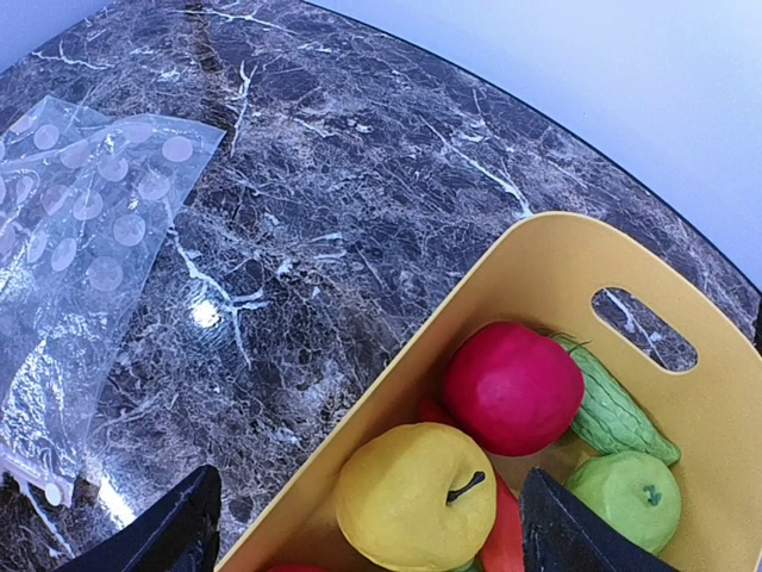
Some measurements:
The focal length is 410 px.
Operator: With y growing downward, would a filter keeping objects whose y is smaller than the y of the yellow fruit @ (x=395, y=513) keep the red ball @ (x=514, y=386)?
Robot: yes
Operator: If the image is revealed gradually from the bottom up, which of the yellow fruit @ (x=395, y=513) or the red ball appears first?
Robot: the yellow fruit
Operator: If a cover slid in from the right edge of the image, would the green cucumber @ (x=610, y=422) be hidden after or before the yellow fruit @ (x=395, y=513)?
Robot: before
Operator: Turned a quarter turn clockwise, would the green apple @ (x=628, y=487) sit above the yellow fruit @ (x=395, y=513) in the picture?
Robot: no
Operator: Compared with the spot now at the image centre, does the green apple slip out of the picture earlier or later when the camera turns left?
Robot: earlier
